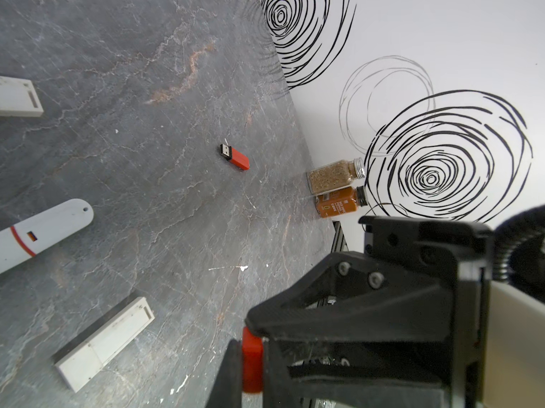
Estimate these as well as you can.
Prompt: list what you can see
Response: black gripper, small red and black items, white stick-shaped devices, two jars, grey marbled surface, patterned wall

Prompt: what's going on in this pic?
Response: A black robot gripper holds a small red and black item over a grey marbled surface with USB-stick-like items on it, next to a white wall with black circular scribbles.

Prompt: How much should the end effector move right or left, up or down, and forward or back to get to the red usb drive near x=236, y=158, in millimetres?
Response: Left: 19 mm, up: 10 mm and forward: 238 mm.

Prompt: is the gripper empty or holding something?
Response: It's holding a small red and black object between its fingers.

